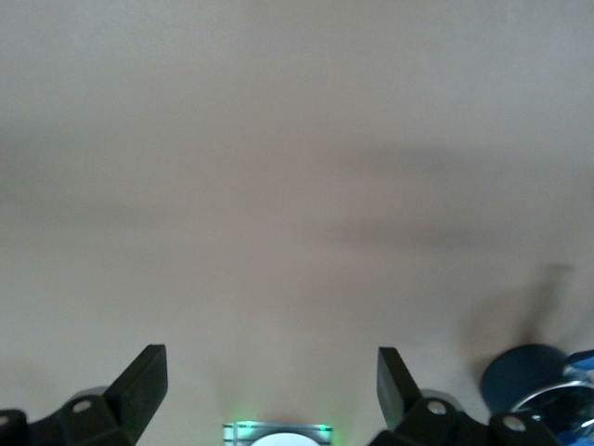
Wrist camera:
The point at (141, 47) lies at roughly 39.8 cm from the camera.
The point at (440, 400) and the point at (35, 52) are 50.7 cm apart.
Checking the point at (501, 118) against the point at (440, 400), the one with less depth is the point at (440, 400).
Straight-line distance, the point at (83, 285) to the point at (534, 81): 65.3 cm.
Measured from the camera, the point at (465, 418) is 10.3 cm away.
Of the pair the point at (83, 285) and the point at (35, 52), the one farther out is the point at (83, 285).
